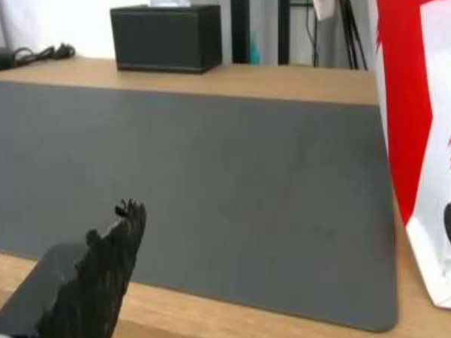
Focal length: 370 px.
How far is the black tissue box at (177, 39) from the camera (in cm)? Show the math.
Physical span ~ 22.7 cm
Edges: (114, 40), (221, 39)
Span in the image = sqrt((221 - 114)**2 + (40 - 39)**2) = 107 px
Depth = focal length * physical span / span in the image = 370 * 22.7 / 107 = 78.5 cm
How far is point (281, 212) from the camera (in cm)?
34.1
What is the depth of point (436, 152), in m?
0.226
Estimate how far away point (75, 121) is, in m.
0.529
